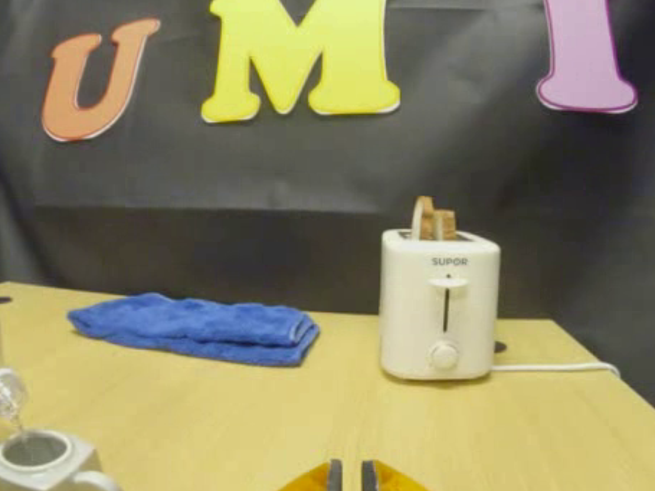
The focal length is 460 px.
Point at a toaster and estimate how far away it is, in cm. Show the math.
Location: (435, 269)
Endpoints: (381, 303), (496, 307)
Apparent span = √((496 − 381)² + (307 − 303)²) = 115 px
Physical span ≈ 12.1 cm
Distance = focal length × physical span / apparent span = 460 × 12.1 / 115 = 48.4 cm
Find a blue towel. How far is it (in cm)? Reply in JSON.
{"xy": [256, 334], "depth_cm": 54.9}
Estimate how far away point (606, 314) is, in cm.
64.0
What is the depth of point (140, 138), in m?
0.752
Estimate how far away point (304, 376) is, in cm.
49.3
